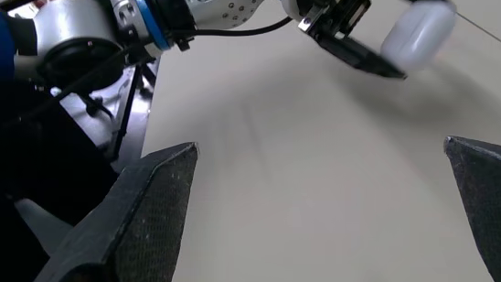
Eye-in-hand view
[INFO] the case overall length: 5.3 centimeters
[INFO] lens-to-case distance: 23.2 centimeters
